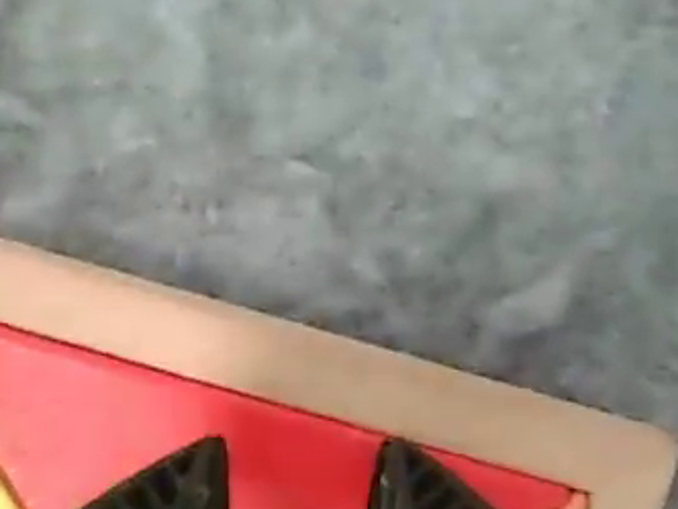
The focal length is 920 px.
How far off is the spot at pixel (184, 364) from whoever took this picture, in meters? Its depth is about 0.126 meters.
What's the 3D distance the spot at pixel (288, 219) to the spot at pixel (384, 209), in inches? roughly 0.5 inches
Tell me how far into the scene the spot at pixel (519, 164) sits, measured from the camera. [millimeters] It's roughly 132 millimeters from the lens.
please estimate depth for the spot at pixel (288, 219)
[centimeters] Approximately 13.3 centimeters.
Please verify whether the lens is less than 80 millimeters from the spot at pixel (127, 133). No.
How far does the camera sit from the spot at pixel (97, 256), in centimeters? Looks like 13.3 centimeters.
